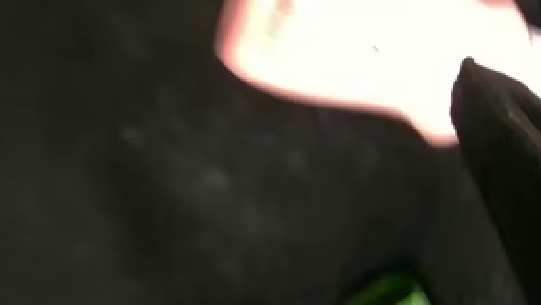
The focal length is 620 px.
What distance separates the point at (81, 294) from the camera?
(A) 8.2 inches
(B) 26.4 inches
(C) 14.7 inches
A

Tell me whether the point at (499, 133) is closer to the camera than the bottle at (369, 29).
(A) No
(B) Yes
B

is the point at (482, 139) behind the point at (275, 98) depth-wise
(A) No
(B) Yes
A

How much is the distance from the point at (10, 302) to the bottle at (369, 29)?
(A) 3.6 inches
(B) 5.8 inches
B

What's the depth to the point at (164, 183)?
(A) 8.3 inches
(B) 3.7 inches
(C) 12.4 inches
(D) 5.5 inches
A

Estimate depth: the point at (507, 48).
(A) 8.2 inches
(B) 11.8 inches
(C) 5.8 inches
A

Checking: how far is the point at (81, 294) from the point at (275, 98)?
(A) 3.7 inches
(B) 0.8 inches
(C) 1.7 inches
A

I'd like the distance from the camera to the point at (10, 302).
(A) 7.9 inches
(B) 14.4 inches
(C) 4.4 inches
A

